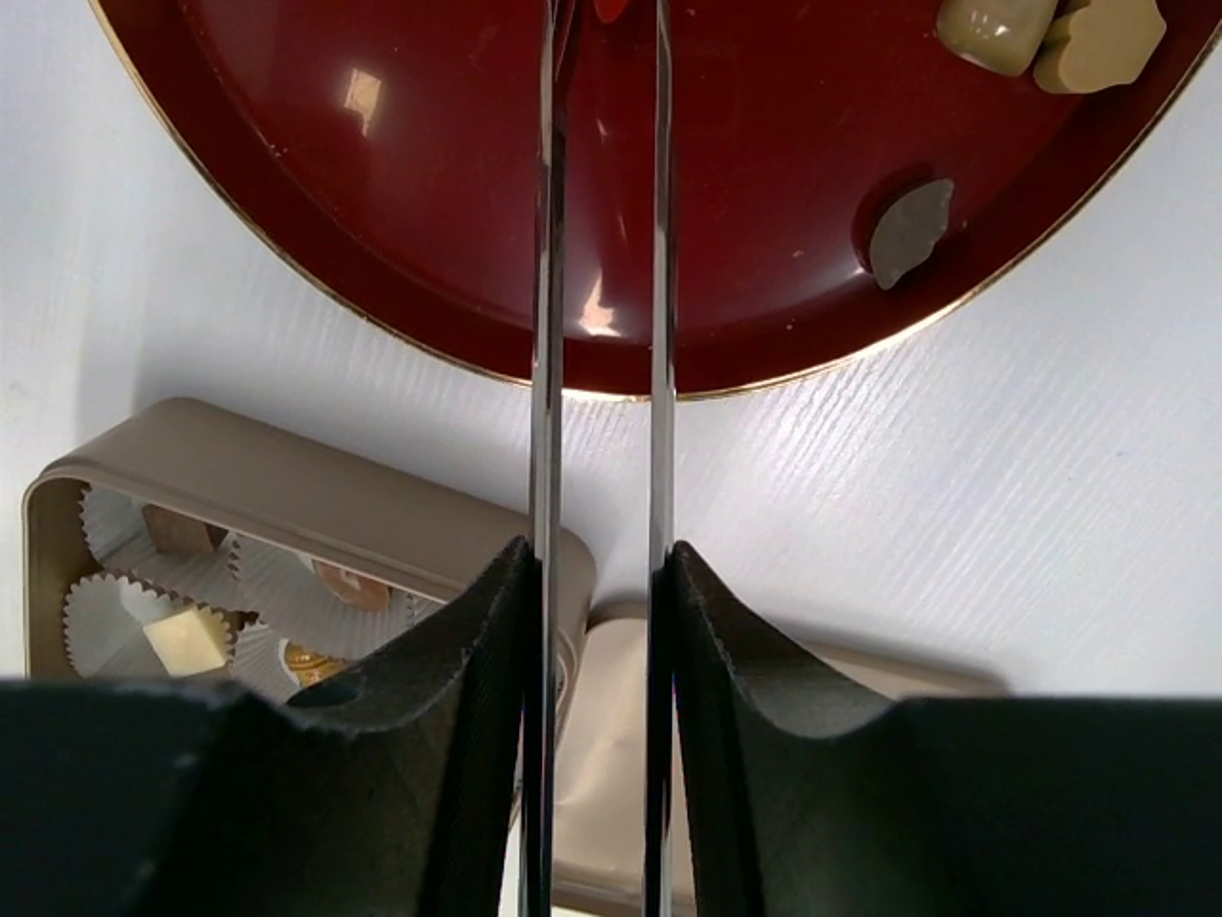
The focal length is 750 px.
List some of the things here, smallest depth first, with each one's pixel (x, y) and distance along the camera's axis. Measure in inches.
beige hexagonal candy: [1096, 44]; 7.3 in
gray leaf-shaped piece: [909, 232]; 8.4 in
red round tray: [386, 149]; 8.9 in
beige rectangular box: [239, 474]; 9.7 in
white paper candy cup: [113, 526]; 10.9 in
brown chocolate candy: [170, 532]; 10.9 in
white paper candy cup: [279, 585]; 11.0 in
brown chocolate candy: [361, 593]; 11.2 in
beige square candy: [189, 642]; 11.8 in
white paper candy cup: [258, 654]; 11.8 in
beige box lid: [598, 837]; 14.1 in

